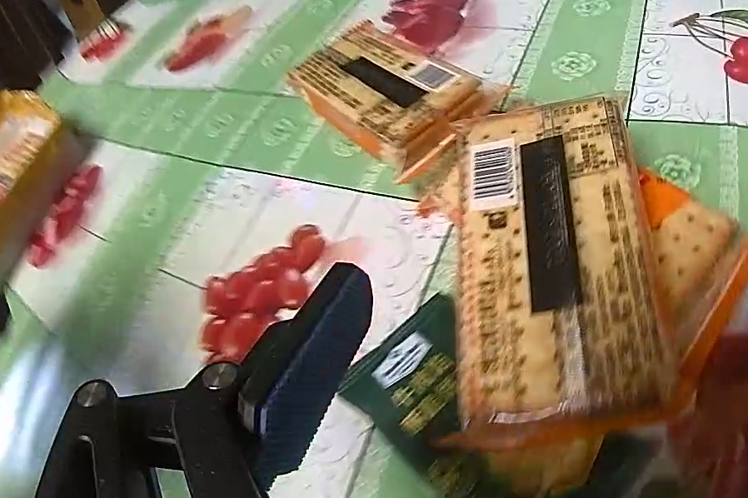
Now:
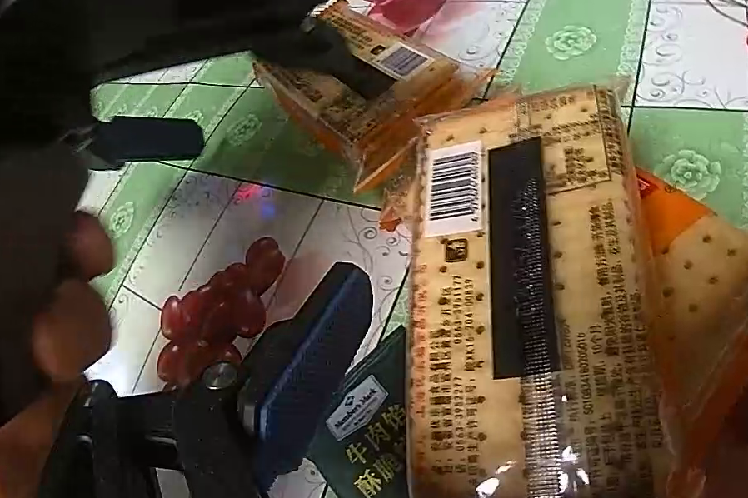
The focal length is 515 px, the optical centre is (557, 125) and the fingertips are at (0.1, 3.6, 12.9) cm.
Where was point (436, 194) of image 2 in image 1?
[478, 178]
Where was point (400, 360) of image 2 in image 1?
[443, 315]
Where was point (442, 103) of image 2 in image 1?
[468, 112]
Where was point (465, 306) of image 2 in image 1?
[506, 261]
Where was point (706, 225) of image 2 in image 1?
[690, 207]
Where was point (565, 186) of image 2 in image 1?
[582, 172]
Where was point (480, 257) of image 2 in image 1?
[516, 225]
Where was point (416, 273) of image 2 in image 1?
[462, 240]
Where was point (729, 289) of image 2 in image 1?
[709, 256]
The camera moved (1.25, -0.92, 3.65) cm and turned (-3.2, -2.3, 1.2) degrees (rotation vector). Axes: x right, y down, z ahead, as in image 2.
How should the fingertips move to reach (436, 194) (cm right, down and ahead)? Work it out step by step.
In image 1: (478, 178)
Lens distortion: small
Without the rotation = (478, 178) rotated by (3.2, 2.3, -1.2) degrees = (500, 150)
Parallax in x = 500 - 436 = 64 px
Pixels from centre = 500 - 557 = -57 px
Depth = (focal length * move right - pixels from centre * move ahead) / parallax = (515 * 1.25 - (-57) * 3.65) / 64 = (643.75 - (-208.05)) / 64 = 851.8 / 64 = 13.3 cm
Right of the camera = (x - centre x) * depth / focal length = (436 - 557) * 13.3 / 515 = -3.1 cm
Down from the camera = (y - centre y) * depth / focal length = (194 - 125) * 13.3 / 515 = 1.8 cm
Offset = (right, down, depth) - fingertips = (-3.1, 1.8, 13.3) - (0.1, 3.6, 12.9) = (-3.2, -1.8, 0.4) cm
Between the fingers? maybe
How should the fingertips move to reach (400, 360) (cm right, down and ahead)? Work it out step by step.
In image 1: (443, 315)
Lens distortion: too large to triangulate
Depth by eye ≈ 12.6 cm
Right of the camera ≈ -4.3 cm
Down from the camera ≈ 6.4 cm
Offset = (right, down, depth) - fingertips = (-4.3, 6.4, 12.6) - (0.1, 3.6, 12.9) = (-4.4, 2.8, -0.3) cm
Between the fingers? no
